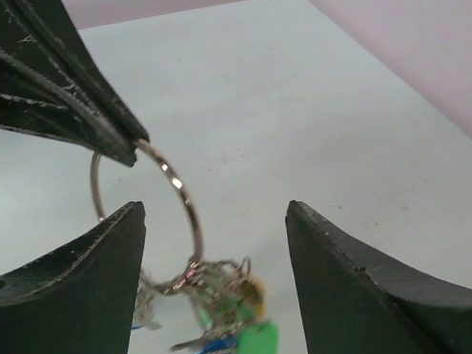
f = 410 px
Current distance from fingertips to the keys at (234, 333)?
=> The keys at (234, 333) is 0.089 metres away.
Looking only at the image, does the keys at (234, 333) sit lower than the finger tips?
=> Yes.
